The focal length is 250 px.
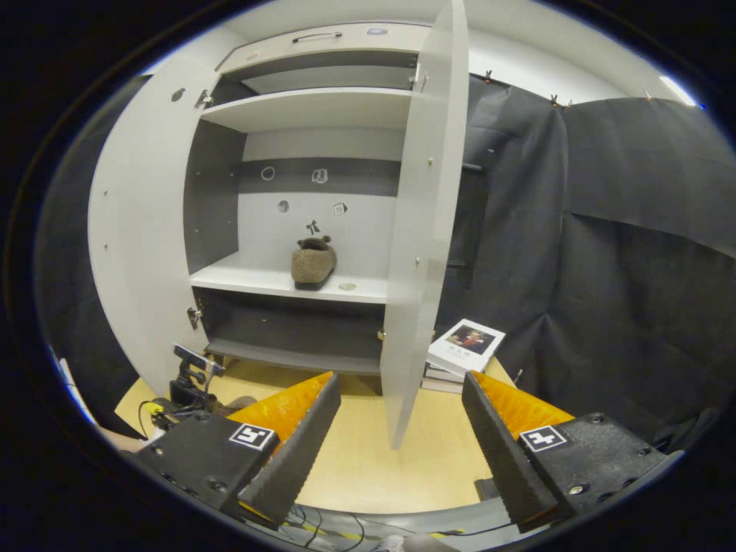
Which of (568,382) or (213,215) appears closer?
(213,215)

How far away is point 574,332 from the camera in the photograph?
30.76 inches

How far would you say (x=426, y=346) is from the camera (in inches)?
8.17

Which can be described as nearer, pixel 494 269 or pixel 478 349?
pixel 478 349

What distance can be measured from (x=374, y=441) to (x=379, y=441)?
0.47 inches

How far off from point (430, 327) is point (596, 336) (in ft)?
3.38

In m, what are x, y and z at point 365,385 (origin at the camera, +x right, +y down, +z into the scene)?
(-0.016, 0.342, 0.620)

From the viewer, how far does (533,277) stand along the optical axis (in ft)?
3.10

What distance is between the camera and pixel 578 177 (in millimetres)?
686

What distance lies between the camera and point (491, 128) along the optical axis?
775 millimetres

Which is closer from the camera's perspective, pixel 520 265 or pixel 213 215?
pixel 213 215

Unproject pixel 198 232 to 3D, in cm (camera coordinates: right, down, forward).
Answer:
(-42.7, -12.2, 49.2)

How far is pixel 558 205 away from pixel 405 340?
1096 millimetres

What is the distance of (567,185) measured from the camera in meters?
0.76

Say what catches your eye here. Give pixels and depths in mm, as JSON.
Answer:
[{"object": "shoe cabinet", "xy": [215, 222], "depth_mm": 567}]

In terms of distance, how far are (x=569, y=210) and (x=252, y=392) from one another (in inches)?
55.28

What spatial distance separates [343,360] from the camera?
54.9cm

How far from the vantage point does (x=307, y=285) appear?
489 millimetres
